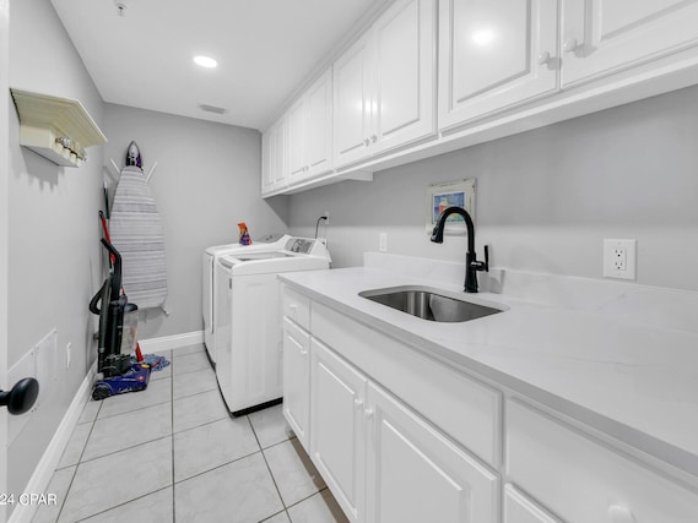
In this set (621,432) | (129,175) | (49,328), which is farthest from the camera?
(129,175)

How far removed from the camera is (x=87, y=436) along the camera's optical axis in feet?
6.27

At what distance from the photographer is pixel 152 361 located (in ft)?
9.33

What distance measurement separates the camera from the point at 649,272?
90 cm

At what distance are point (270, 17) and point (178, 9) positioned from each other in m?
0.46

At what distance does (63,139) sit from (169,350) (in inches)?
88.1

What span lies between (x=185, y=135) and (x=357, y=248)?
2.19 m

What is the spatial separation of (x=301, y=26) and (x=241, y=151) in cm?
190

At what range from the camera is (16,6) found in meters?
1.31

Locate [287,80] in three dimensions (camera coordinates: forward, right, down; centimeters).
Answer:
(236, -45, -134)

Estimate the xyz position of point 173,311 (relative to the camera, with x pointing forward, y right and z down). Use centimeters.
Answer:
(324, -174, 50)

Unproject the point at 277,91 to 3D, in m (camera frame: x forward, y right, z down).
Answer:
(2.54, -0.56, -1.35)

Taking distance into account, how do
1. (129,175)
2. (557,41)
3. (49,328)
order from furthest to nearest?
(129,175) > (49,328) > (557,41)

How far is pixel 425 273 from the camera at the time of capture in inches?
66.0

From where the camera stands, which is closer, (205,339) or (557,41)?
(557,41)

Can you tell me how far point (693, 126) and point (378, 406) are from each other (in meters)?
1.21

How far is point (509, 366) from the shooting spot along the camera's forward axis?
24.4 inches

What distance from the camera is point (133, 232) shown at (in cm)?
290

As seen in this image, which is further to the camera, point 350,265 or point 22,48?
point 350,265

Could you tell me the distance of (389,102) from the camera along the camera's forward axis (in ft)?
4.71

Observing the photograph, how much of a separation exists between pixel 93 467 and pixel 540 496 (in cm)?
206

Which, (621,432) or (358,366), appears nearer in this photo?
(621,432)

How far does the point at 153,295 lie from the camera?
3.01 meters
